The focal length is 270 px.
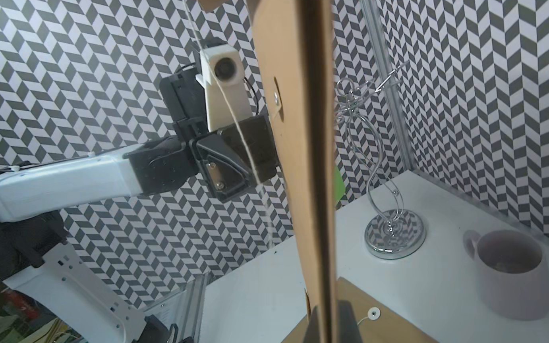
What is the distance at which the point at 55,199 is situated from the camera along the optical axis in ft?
1.286

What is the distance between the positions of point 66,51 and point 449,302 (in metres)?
0.894

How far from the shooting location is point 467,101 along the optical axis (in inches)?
19.31

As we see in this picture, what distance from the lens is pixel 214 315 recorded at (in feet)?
2.214

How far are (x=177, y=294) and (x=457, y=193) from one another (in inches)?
32.47

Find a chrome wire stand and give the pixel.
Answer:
(396, 235)

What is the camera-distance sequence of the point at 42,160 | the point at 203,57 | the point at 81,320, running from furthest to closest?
the point at 42,160, the point at 81,320, the point at 203,57

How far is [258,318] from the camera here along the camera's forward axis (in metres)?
0.604

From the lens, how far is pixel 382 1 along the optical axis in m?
0.621

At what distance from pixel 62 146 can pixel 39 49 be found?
0.198m

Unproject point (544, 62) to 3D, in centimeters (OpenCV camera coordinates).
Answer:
(38.8, -14.7, 32.5)

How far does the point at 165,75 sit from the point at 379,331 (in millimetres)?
679

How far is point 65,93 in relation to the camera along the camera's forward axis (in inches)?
25.99

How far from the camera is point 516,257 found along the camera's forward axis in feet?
1.251

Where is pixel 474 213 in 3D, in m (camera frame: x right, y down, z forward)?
(0.471, 0.091, 0.567)

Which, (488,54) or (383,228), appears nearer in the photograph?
(488,54)

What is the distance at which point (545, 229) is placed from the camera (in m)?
0.429

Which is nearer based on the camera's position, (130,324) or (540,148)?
(540,148)

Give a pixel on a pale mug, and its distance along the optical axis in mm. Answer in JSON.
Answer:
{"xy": [511, 274], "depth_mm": 334}
